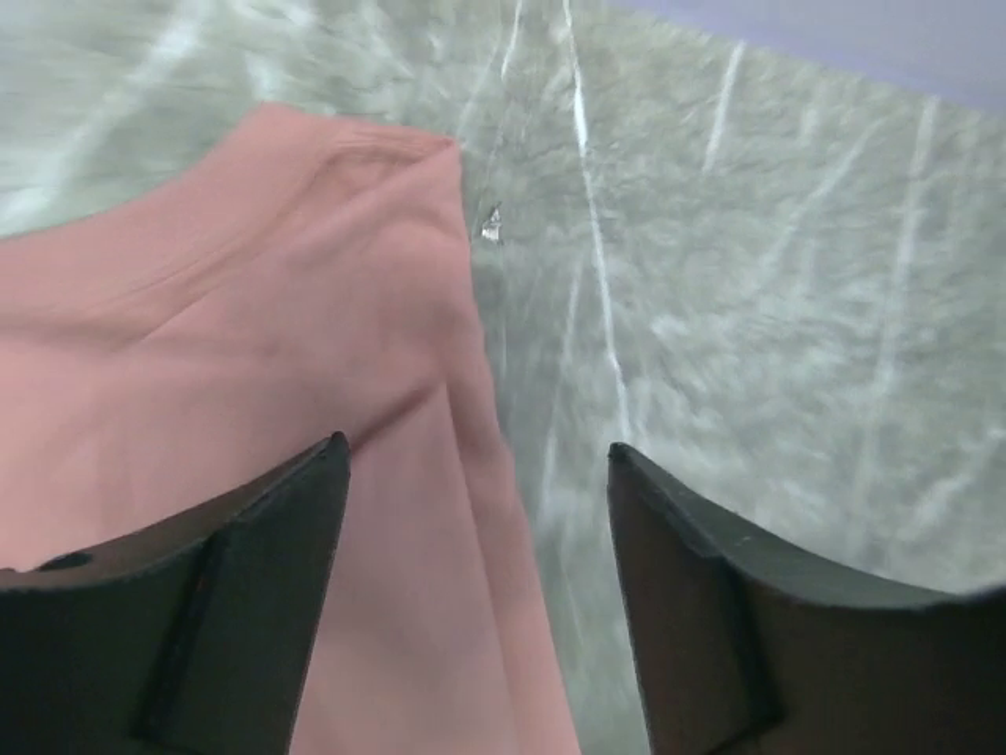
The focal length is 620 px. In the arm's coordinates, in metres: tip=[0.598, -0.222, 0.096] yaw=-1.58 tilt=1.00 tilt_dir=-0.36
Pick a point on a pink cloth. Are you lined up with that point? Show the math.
Pink cloth: pixel (274, 302)
Going straight down, the gripper lands at: (391, 437)
Error right in the picture ≈ -0.038 m
Error up in the picture ≈ 0.043 m
Picture right, in the arm's axes = (cos(yaw), sin(yaw)) = (cos(-1.58), sin(-1.58)) = (-0.009, -1.000)
Picture up, in the arm's axes = (-sin(yaw), cos(yaw)) = (1.000, -0.009)
Move = error right · picture right + error up · picture up = -0.038 · (-0.009, -1.000) + 0.043 · (1.000, -0.009) = (0.043, 0.038) m
Target = tip + move = (0.598, -0.222) + (0.043, 0.038) = (0.641, -0.184) m
Length of the move = √(0.043² + 0.038²) = 0.057 m
Lined up (within 0.02 m)? 0.057 ≥ 0.02, so no
